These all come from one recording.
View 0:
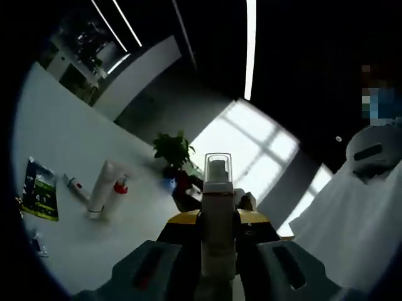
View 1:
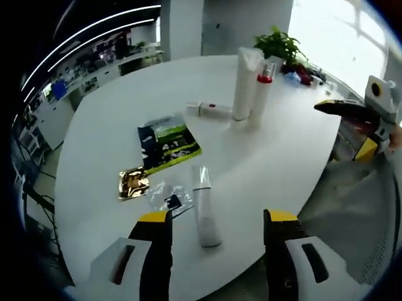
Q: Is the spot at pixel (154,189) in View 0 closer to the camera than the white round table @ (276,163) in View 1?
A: No.
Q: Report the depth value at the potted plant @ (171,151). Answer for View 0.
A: 0.98m.
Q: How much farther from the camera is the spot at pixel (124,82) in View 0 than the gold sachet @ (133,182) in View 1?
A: 1.66m.
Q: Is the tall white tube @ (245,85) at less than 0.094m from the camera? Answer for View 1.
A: No.
